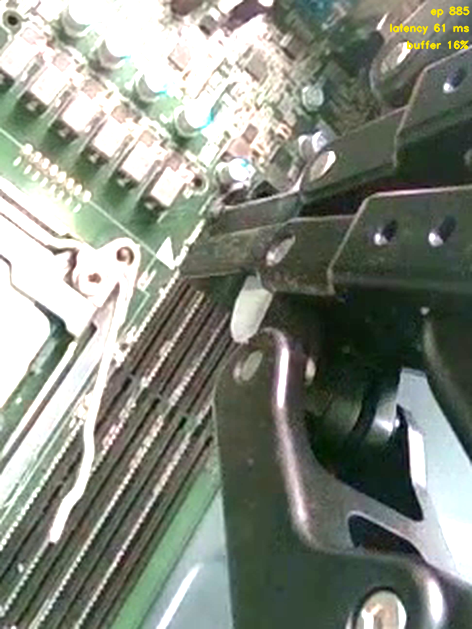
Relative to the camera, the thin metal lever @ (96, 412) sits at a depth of 21.2 centimeters.
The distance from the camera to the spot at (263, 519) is 9.2 centimeters.
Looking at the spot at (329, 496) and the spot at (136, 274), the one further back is the spot at (136, 274).
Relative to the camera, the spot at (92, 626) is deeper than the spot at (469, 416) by 13.3 centimeters.
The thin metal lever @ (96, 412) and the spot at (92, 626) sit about 5.7 centimeters from each other.
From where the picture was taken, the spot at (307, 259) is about 11.3 centimeters away.
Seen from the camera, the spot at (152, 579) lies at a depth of 22.0 centimeters.
